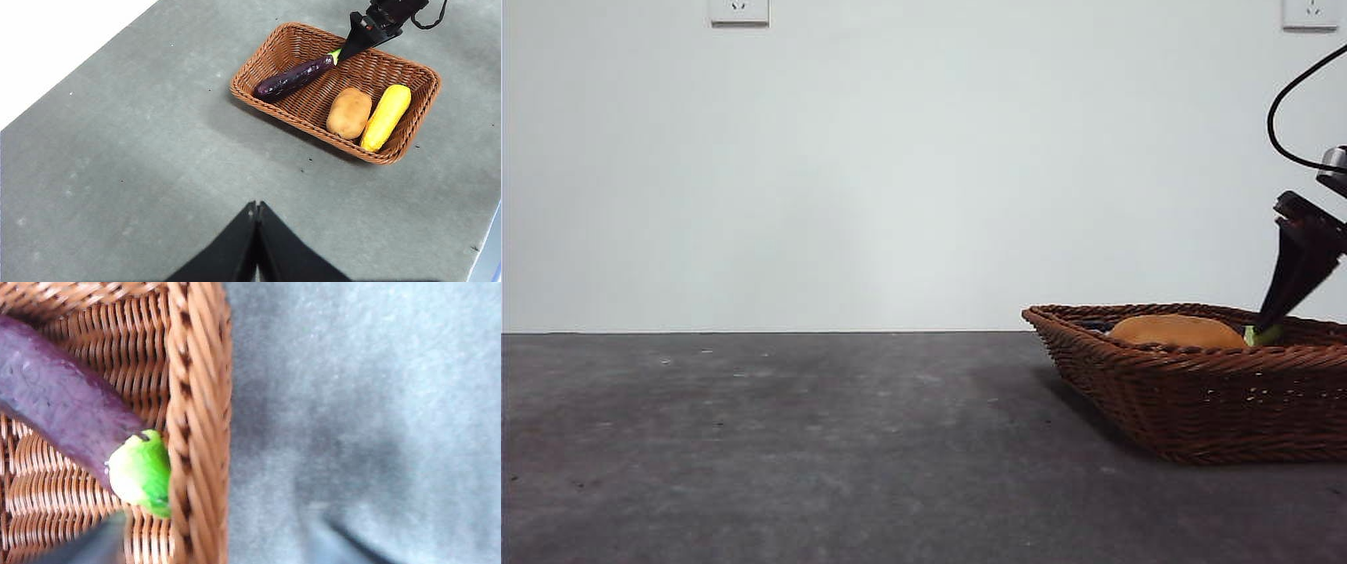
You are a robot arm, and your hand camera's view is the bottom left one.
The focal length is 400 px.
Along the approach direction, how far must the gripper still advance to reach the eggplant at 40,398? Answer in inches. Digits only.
1.6

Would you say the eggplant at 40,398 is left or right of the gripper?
left

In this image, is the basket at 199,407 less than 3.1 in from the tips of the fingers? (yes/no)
yes

